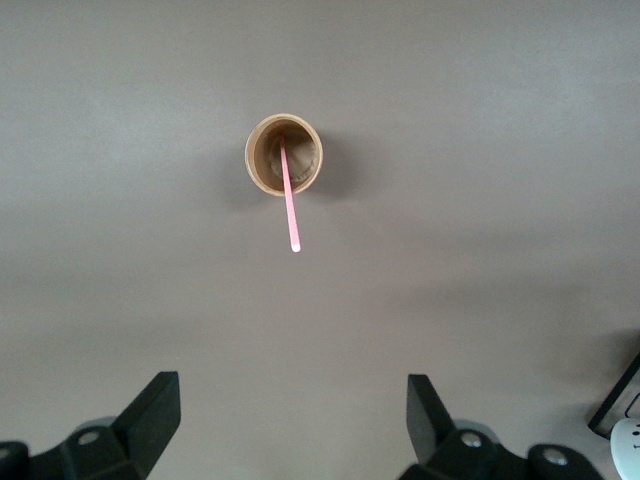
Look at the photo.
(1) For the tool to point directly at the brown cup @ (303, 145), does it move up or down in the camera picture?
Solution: up
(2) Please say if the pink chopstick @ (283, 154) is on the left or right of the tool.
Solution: left
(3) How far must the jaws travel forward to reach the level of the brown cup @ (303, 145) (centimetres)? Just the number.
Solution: 36.4
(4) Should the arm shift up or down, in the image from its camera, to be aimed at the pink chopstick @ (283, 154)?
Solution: up
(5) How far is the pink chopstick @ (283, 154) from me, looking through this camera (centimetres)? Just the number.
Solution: 45.9
